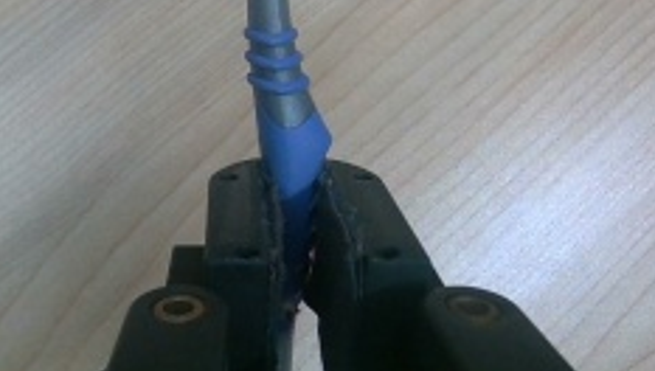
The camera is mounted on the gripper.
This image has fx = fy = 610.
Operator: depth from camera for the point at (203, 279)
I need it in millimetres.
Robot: Around 80 millimetres
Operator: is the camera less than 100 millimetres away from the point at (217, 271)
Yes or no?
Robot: Yes
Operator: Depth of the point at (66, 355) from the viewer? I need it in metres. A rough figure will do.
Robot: Around 0.16 metres
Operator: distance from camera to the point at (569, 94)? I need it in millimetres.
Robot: Around 199 millimetres
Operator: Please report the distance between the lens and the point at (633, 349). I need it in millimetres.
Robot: Around 192 millimetres
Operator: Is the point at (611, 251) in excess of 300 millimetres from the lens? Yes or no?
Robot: No
